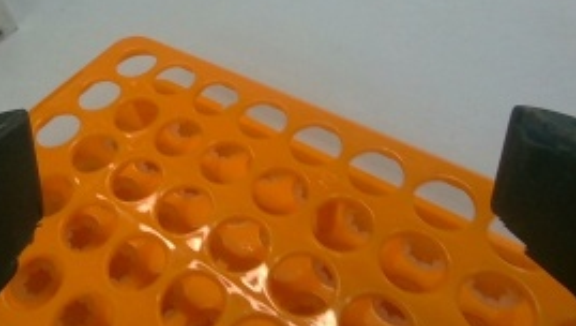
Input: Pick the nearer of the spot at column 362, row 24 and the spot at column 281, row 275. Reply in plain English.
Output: The spot at column 281, row 275 sits closer.
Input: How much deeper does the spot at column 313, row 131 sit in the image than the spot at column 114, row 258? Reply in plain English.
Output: Close to 4.0 cm.
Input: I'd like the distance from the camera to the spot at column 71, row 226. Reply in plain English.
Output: Close to 15.0 cm.
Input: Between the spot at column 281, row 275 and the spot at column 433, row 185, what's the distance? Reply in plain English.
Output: That's roughly 6.0 cm.
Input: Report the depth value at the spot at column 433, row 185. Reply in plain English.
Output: Close to 16.1 cm.
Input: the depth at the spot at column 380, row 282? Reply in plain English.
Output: Roughly 13.7 cm from the viewpoint.
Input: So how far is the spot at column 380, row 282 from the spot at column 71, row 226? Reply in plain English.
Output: 9.9 cm
